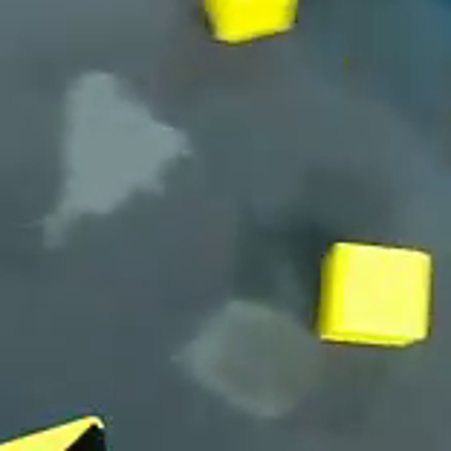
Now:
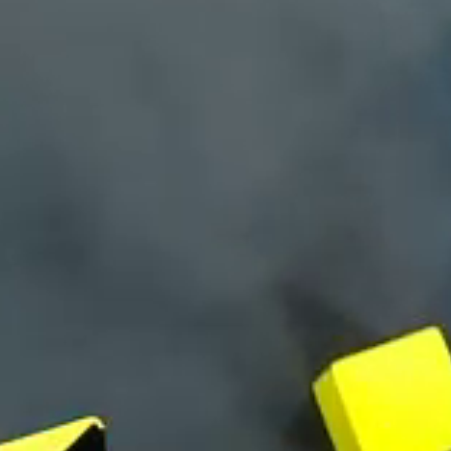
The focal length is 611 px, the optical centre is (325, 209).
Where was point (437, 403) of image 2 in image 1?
out of view
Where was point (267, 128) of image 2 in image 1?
out of view
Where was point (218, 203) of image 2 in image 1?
out of view
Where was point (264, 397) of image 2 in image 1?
out of view
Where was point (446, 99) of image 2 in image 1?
out of view
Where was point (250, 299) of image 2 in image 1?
out of view
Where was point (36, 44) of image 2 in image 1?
out of view
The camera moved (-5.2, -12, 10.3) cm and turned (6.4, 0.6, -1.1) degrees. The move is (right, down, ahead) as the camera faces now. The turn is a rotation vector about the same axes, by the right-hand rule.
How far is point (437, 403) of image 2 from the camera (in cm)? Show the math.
Same point in image 1: out of view, so can't triangulate
Estimated depth ~ 14.2 cm
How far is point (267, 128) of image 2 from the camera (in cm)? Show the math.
Same point in image 1: out of view, so can't triangulate
Estimated depth ~ 20.3 cm
